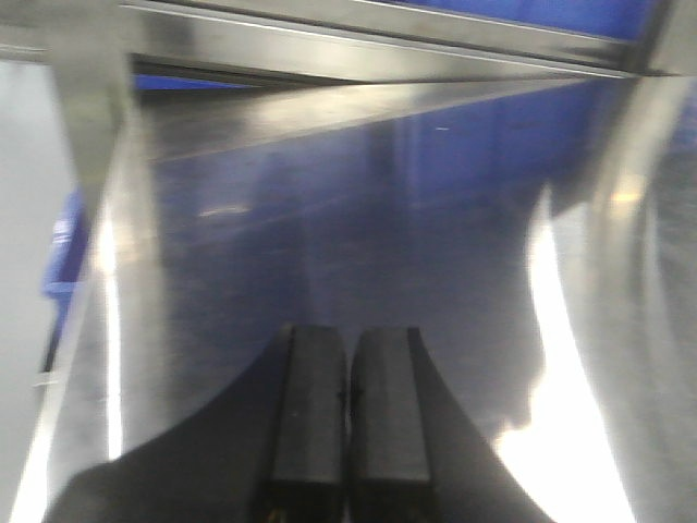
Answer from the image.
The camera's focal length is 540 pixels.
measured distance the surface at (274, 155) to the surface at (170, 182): 85 mm
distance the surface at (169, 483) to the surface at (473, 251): 296 mm
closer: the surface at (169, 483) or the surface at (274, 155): the surface at (169, 483)
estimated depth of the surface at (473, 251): 338 mm
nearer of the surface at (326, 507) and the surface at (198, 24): the surface at (326, 507)
